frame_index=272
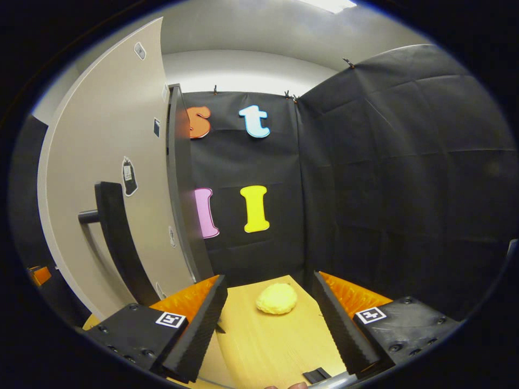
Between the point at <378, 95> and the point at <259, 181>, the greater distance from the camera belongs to the point at <259, 181>.
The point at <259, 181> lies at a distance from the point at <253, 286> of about 47.1 cm.
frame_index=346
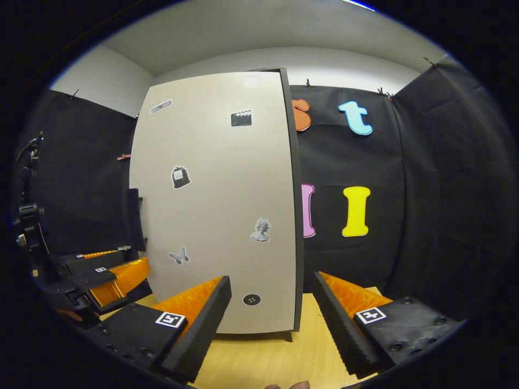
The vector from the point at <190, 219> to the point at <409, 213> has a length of 72.4 cm.
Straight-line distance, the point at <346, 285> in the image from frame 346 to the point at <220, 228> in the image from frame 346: 22.6 cm.
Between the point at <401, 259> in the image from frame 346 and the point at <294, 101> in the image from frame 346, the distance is 86.8 cm.
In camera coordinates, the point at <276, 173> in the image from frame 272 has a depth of 73.5 cm.
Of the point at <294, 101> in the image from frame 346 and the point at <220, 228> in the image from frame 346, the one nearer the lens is the point at <220, 228> in the image from frame 346.
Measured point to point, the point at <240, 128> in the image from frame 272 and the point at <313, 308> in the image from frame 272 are 78.2 cm apart.
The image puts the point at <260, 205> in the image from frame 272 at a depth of 71.1 cm.
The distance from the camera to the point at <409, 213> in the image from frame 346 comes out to 47.9 cm.
